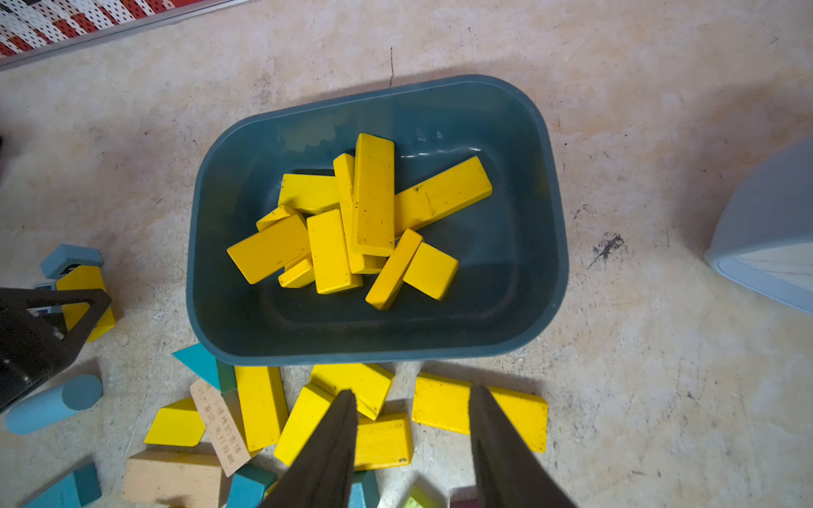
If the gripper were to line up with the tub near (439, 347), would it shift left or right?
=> right
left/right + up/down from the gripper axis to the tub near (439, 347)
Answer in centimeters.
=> right by 2 centimeters, down by 3 centimeters
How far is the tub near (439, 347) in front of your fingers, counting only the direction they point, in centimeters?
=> 6 centimeters
